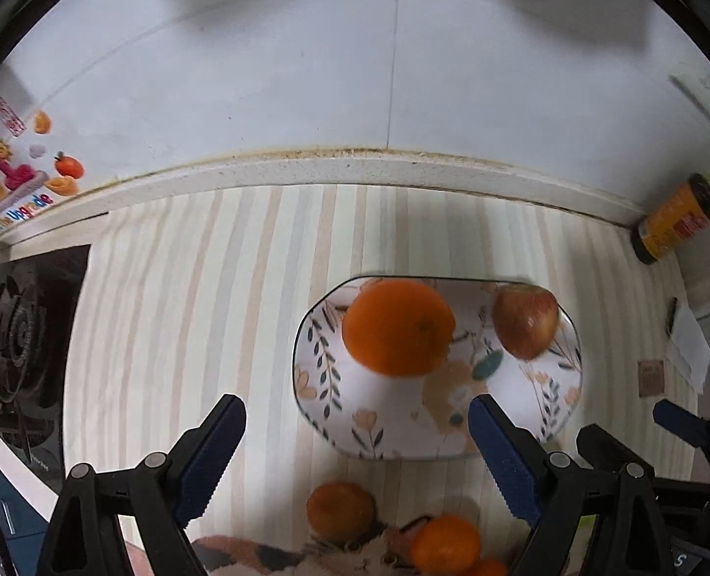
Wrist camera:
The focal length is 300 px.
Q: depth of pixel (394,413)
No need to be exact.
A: Depth: 24 cm.
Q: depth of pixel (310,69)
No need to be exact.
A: Depth: 20 cm.
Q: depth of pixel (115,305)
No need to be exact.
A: Depth: 29 cm.
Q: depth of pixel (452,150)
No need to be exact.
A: Depth: 29 cm.
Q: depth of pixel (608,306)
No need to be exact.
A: Depth: 28 cm.
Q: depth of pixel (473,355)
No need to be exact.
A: Depth: 26 cm.
